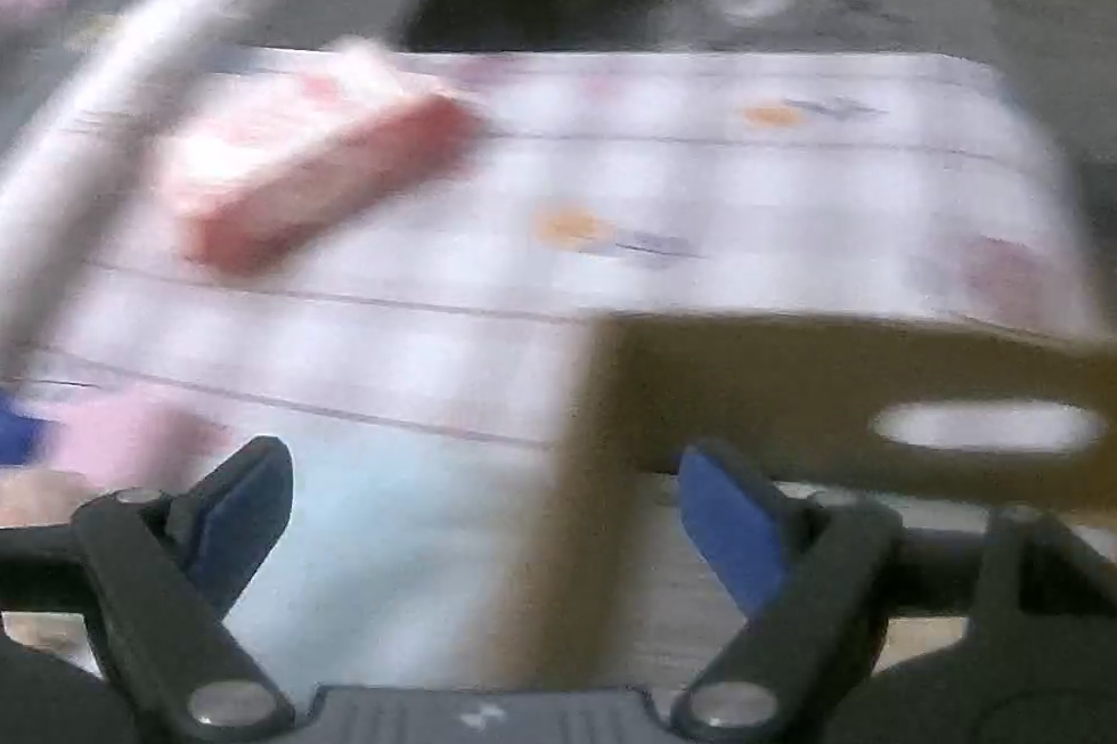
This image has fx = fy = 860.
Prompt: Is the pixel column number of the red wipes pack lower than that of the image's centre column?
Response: yes

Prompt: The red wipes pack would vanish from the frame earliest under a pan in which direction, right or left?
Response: right

